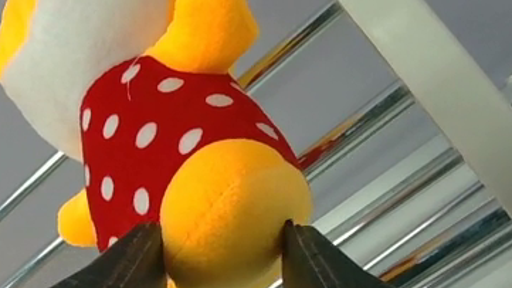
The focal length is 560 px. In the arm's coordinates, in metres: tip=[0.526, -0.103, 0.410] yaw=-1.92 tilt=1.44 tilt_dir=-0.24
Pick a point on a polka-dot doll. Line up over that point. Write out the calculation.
Polka-dot doll: pixel (122, 39)
Spot straight below the gripper: (214, 227)
Error right in the image: about -0.035 m
Error up in the image: about 0.079 m
Image right, in the arm's axes = (cos(yaw), sin(yaw)) = (cos(-1.92), sin(-1.92)) = (-0.342, -0.940)
Image up, in the arm's axes = (-sin(yaw), cos(yaw)) = (0.940, -0.342)
Move = error right * image right + error up * image up = -0.035 * (-0.342, -0.940) + 0.079 * (0.940, -0.342) = (0.086, 0.006) m
Target = tip + move = (0.526, -0.103) + (0.086, 0.006) = (0.612, -0.097) m
Length of the move = sqrt(0.086^2 + 0.006^2) = 0.086 m
Lined up to begin with (within 0.02 m)? 0.086 >= 0.02, so no
